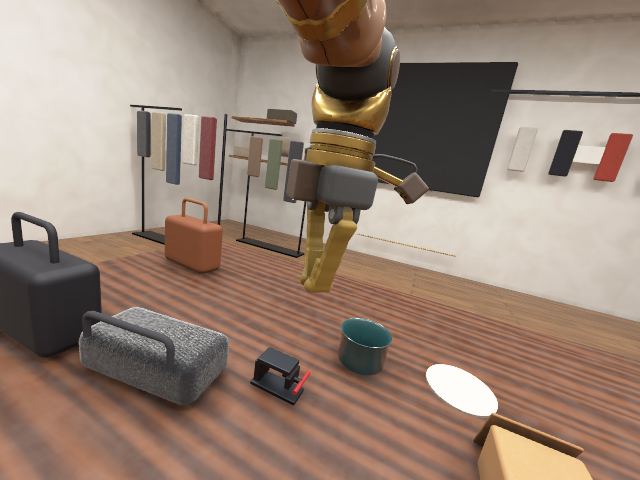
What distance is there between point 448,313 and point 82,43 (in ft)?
15.800

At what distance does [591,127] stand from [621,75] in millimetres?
651

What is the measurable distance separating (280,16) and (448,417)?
5766 millimetres

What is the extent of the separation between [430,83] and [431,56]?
18.66 inches

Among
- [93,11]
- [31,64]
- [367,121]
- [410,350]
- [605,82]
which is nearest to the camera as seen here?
[367,121]

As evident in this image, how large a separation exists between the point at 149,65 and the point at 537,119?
5.736m

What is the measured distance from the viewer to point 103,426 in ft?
1.568

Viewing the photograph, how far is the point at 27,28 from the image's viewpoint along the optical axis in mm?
2756

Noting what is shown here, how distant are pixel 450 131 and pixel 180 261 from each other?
4.319m

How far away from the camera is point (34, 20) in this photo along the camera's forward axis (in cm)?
278.7

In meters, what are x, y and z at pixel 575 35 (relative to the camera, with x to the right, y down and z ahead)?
(3.403, -2.724, 3.497)

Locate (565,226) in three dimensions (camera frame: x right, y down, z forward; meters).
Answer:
(3.596, -0.198, 3.846)

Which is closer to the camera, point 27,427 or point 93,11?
point 27,427

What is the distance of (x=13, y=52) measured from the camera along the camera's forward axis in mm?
2706

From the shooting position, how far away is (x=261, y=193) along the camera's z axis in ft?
18.926

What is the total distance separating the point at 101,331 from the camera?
0.575 metres

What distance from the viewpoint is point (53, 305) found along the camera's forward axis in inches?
22.70

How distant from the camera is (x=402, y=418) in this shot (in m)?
0.593

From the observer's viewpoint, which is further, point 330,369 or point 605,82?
point 605,82

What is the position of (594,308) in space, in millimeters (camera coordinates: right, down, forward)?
(4040, 1008, 3864)

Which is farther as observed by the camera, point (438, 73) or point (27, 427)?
point (438, 73)

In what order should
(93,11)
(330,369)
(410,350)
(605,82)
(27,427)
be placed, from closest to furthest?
(27,427)
(330,369)
(410,350)
(93,11)
(605,82)

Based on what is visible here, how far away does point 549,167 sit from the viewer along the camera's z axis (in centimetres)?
381.2
